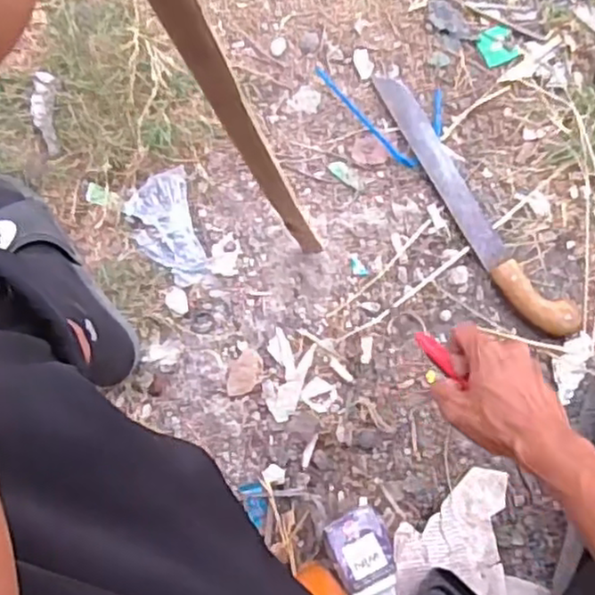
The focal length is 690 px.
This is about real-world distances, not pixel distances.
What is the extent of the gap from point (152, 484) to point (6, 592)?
0.10 m

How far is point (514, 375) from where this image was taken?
0.51 m

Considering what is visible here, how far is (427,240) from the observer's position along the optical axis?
2.329ft

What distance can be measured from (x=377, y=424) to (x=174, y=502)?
1.341 feet

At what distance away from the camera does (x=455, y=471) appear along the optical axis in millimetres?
681

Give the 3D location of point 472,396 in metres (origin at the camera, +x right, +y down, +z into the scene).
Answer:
(0.131, 0.074, 0.516)

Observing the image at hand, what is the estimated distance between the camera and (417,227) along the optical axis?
2.323ft

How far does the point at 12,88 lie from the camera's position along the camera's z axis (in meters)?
0.75

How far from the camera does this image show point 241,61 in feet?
2.44

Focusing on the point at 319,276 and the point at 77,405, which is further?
the point at 319,276

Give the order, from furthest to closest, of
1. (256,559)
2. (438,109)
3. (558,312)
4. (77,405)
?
1. (438,109)
2. (558,312)
3. (256,559)
4. (77,405)

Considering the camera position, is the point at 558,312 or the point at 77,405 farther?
the point at 558,312

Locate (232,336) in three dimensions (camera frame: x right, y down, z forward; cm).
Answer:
(-6.5, 3.9, 70.2)

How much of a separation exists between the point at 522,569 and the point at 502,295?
26.7 centimetres

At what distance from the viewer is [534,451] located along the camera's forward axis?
463 mm

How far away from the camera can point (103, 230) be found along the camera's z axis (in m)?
0.73

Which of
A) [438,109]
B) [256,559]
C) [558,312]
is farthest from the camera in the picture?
[438,109]

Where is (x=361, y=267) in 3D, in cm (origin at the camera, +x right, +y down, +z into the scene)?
(6.5, -3.0, 70.9)

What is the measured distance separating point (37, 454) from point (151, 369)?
44.6 centimetres

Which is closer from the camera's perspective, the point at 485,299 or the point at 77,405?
the point at 77,405

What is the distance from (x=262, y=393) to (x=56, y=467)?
432mm

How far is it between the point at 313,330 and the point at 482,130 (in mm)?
276

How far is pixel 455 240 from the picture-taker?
2.319ft
